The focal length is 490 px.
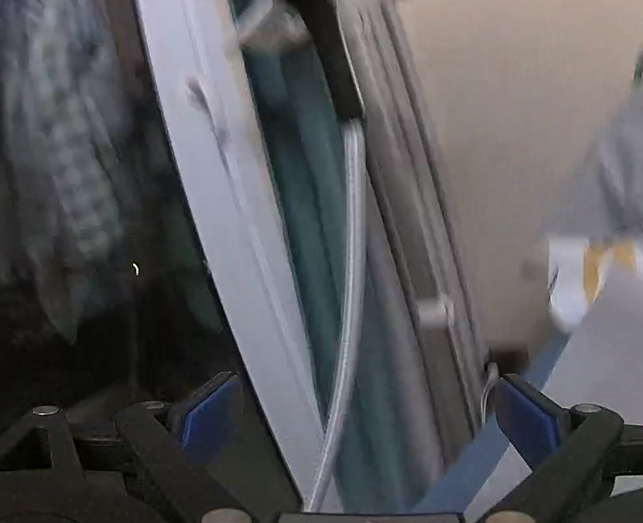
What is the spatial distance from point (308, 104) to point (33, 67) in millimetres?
799

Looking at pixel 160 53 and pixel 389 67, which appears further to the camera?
pixel 160 53

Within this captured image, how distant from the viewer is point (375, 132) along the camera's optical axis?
25.09 inches

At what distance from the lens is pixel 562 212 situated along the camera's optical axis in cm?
50.1

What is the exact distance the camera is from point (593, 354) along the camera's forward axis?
30.0 centimetres

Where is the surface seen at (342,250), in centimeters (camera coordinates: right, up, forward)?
(3.1, 1.7, 72.6)

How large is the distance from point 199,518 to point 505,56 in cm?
86.7

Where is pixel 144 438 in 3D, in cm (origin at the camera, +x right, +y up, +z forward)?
(-3.4, -3.3, 8.4)

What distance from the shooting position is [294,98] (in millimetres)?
712

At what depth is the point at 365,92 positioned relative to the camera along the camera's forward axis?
618mm

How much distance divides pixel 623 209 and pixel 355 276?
1.095ft

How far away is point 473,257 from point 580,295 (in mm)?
521

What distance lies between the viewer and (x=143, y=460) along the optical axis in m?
0.076

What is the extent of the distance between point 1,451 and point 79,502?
2.9 cm

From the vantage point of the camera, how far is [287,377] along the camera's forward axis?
1091 mm

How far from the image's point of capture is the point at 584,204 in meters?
0.482

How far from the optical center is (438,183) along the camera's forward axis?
0.851 metres

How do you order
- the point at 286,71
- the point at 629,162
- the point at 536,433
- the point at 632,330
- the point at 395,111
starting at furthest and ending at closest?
the point at 395,111 > the point at 286,71 > the point at 629,162 > the point at 632,330 > the point at 536,433

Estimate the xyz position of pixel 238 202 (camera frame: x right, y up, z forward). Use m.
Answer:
(-0.178, 0.125, 1.019)

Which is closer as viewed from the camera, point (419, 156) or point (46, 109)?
point (419, 156)

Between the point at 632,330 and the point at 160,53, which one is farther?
the point at 160,53

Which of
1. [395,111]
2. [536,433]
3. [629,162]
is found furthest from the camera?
[395,111]

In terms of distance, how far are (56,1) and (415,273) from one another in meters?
1.108
